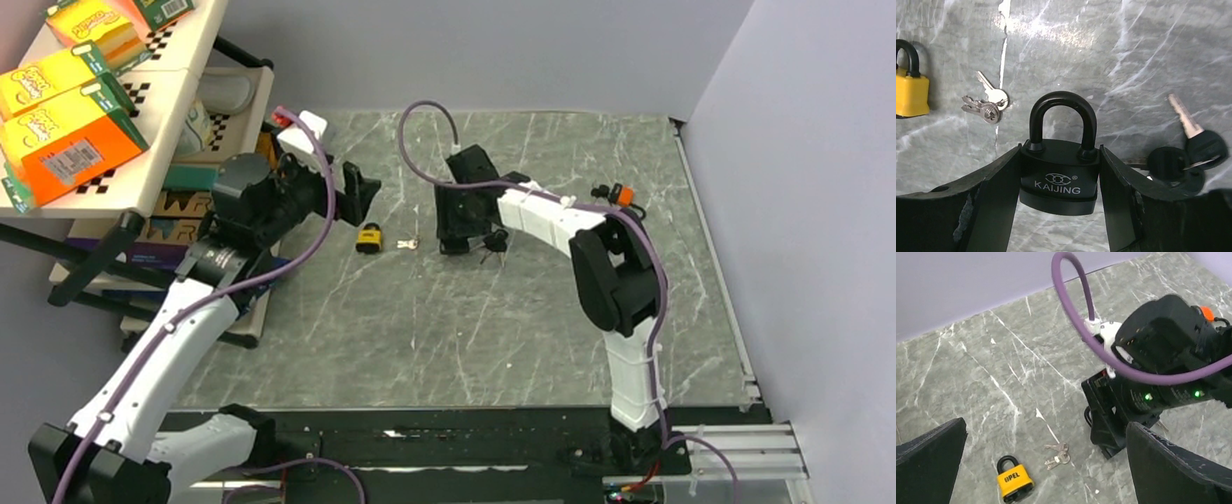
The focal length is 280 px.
[request] Can you tell how far the keys near column 1056, row 457 is from the camera? In cm, please.
[reply] 45.4cm
[request] Which would the camera see as farther away: point column 1017, row 271 or point column 1132, row 481?
[reply] Point column 1017, row 271
[request] What's the z-distance of the padlock near column 1013, row 480 from the camera? In cm, please.
[reply] 40.3cm
[request] Range to point column 959, row 492? In cm, please.
[reply] 41.5cm
